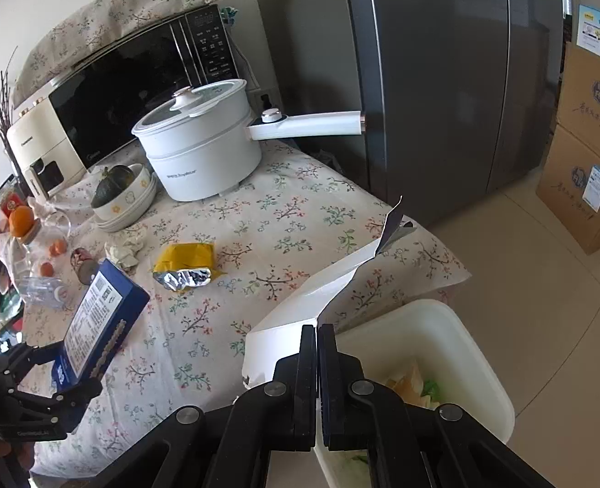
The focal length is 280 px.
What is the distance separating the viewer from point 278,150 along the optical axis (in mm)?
595

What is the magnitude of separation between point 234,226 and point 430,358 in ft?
1.239

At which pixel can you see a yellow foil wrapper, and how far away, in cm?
[188,268], 34.6 cm

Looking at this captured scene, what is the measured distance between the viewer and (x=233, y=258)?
0.394 metres

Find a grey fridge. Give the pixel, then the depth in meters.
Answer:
(430, 53), 0.385 meters

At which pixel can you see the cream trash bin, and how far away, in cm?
(467, 342), 28.5 cm

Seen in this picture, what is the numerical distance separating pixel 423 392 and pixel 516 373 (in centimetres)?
27.8

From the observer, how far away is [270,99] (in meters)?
0.950

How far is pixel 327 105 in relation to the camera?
0.629 metres

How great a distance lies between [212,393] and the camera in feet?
0.855

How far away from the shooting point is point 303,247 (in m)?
0.379

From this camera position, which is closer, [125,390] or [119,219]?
[125,390]

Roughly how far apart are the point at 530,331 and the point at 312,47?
848 millimetres

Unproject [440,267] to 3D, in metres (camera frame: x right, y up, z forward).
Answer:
(0.191, -0.030, 0.349)

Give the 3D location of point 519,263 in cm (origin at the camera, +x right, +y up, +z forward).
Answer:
(60.8, -4.5, 60.7)

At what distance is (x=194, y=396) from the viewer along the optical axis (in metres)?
0.261

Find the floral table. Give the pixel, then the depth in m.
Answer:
[270,223], 0.430 m

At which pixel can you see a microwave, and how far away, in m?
(133, 90), 0.503 m

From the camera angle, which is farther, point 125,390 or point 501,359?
point 501,359

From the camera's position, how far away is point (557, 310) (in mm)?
484

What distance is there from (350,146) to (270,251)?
0.371 metres

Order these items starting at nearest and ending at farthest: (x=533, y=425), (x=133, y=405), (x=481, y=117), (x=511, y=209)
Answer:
(x=133, y=405)
(x=533, y=425)
(x=481, y=117)
(x=511, y=209)
